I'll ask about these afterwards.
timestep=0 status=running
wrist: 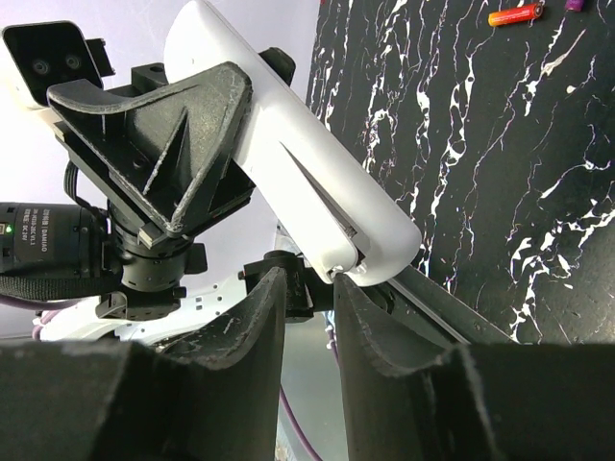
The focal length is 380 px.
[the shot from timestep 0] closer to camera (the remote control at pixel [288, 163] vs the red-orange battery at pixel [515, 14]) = the remote control
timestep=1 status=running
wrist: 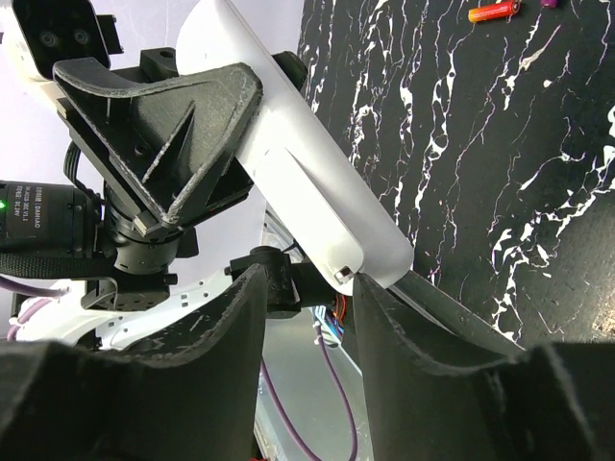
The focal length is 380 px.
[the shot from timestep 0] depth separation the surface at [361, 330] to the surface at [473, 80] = 25.7 centimeters
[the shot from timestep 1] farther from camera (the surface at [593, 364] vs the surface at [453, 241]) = the surface at [453, 241]
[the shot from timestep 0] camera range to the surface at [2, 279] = 22.4 centimeters
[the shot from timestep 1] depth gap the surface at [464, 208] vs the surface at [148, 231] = 16.3 centimeters
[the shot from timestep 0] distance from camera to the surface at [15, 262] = 22.2 centimeters
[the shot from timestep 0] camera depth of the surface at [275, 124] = 14.7 centimeters
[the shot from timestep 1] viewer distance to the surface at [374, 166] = 46.6 centimeters
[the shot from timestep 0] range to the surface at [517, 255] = 30.7 centimeters
